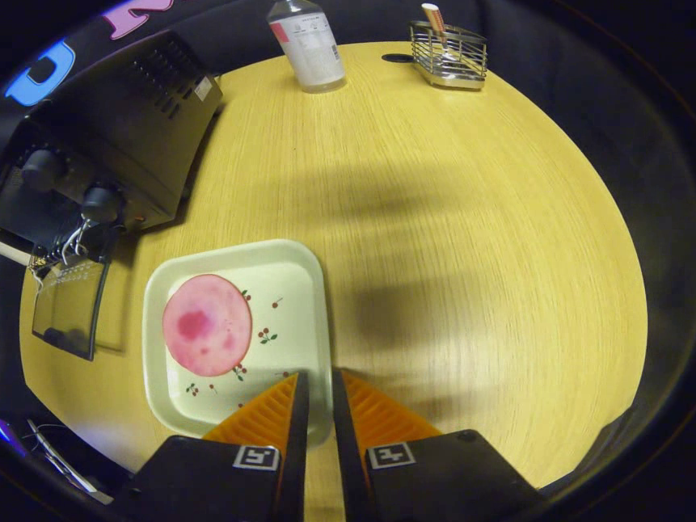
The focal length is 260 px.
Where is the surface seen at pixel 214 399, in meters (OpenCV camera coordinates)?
(-0.097, 0.119, 0.154)

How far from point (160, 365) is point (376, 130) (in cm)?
31.1

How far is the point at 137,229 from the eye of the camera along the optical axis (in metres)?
0.201

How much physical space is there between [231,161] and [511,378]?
327 mm

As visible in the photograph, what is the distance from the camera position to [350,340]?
0.158m

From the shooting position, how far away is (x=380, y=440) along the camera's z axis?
7.5 cm

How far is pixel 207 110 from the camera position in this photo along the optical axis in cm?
24.2

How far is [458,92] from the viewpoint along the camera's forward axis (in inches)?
9.04

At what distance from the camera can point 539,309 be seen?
0.464 ft

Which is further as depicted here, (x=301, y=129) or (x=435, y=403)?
(x=301, y=129)

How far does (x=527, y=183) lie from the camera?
0.576 ft

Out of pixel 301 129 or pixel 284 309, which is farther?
pixel 301 129

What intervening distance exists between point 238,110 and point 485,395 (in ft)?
1.446

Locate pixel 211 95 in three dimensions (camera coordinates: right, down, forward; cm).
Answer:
(-16.7, -25.3, 24.4)

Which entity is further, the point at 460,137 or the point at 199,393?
the point at 460,137

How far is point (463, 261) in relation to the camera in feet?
0.538

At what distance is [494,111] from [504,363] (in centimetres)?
27.8
